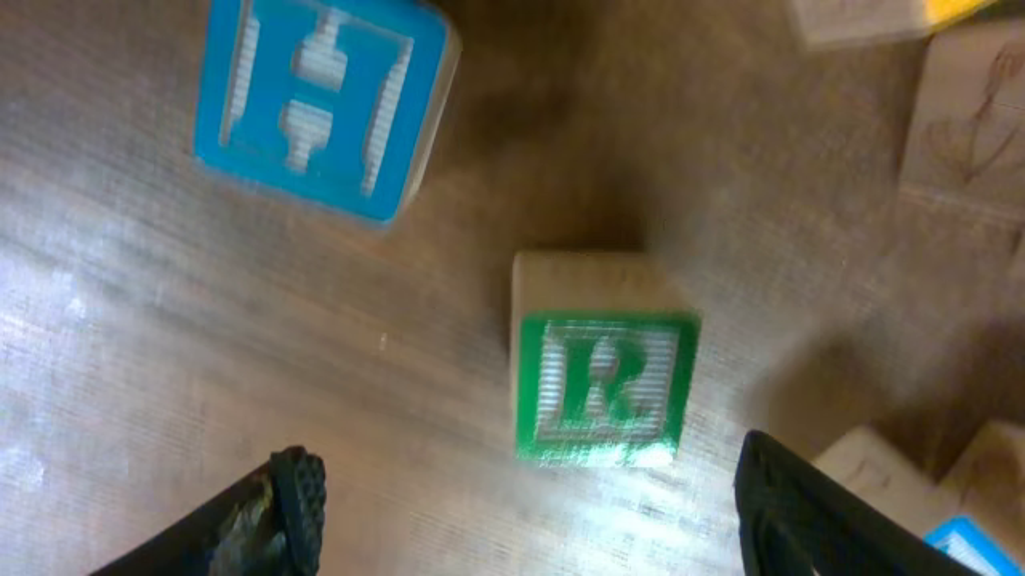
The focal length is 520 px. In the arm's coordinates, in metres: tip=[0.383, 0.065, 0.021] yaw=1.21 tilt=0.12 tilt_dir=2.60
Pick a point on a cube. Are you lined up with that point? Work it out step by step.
Cube: pixel (606, 325)
Spot straight below the gripper: (506, 385)
Error right in the image ≈ 0.017 m
Error up in the image ≈ 0.030 m
Image right, in the arm's axes = (cos(yaw), sin(yaw)) = (cos(1.21), sin(1.21)) = (0.353, 0.936)
Image up, in the arm's axes = (-sin(yaw), cos(yaw)) = (-0.936, 0.353)
Move = error right × image right + error up × image up = 0.017 × (0.353, 0.936) + 0.030 × (-0.936, 0.353) = (-0.022, 0.027) m
Target = tip + move = (0.383, 0.065) + (-0.022, 0.027) = (0.361, 0.092) m
Distance to move = √((-0.022)² + 0.027²) = 0.035 m
Lined up (within 0.02 m)? 0.035 ≥ 0.02, so no
